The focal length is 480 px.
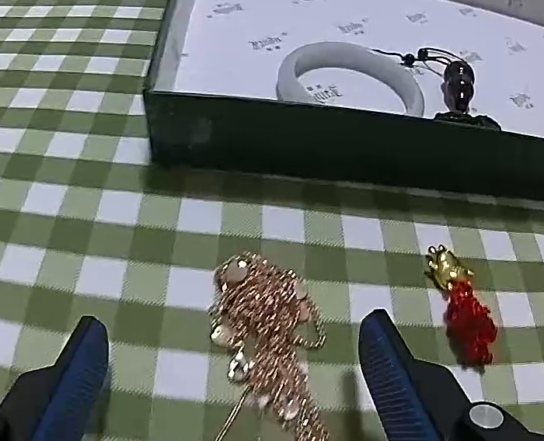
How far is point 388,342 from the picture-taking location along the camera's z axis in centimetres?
10.5

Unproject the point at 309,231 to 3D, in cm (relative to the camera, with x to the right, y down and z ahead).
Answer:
(1.3, 0.4, 16.6)

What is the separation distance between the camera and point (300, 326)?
143mm

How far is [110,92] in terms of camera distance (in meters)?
0.20

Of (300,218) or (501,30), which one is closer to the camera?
(300,218)

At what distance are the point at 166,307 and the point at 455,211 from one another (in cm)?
11.7

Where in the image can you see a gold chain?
[272, 368]

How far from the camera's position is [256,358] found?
0.13 meters

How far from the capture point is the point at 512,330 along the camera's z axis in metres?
0.15

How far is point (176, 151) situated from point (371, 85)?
0.358 ft

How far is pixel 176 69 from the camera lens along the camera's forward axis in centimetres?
21.2

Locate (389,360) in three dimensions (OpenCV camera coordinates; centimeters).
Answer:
(2.6, 3.1, 9.9)

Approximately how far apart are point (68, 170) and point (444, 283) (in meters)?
0.14

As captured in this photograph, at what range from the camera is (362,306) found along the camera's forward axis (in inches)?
5.91

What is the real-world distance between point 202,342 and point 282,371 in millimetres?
25

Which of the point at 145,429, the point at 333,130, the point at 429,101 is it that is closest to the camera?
the point at 145,429

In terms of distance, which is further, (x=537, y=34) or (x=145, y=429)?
(x=537, y=34)

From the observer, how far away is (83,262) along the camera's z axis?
145 mm
